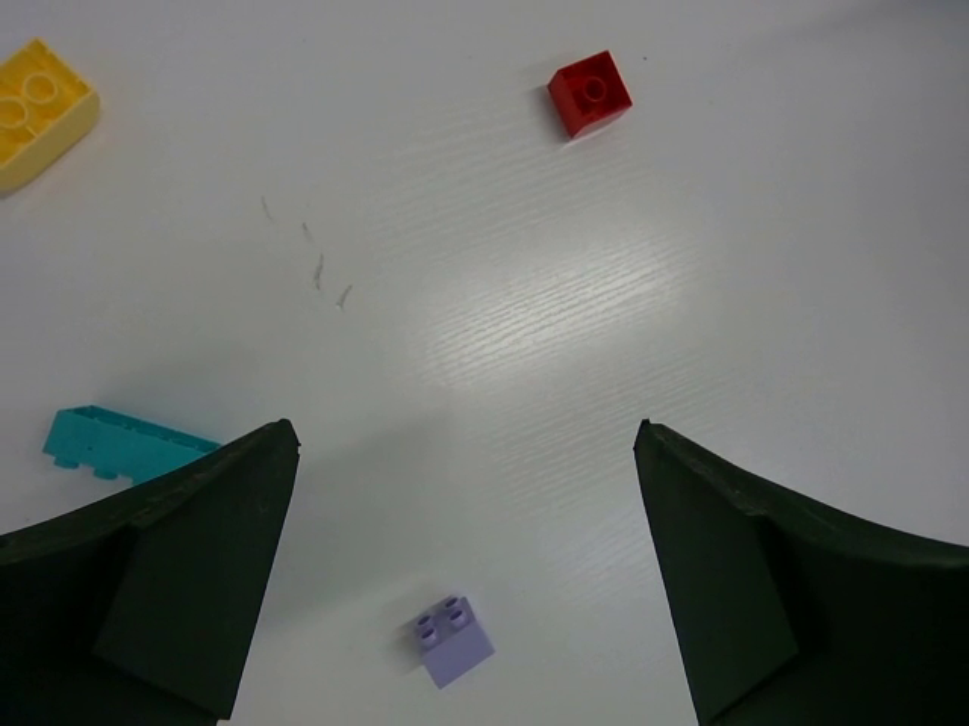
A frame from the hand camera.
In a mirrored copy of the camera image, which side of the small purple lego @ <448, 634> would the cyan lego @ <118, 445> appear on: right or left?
right
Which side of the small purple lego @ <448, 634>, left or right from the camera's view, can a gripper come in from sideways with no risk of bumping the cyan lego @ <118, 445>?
right
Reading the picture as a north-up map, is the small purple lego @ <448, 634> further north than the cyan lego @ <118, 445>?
no
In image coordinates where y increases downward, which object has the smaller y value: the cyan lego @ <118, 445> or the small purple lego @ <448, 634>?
the cyan lego
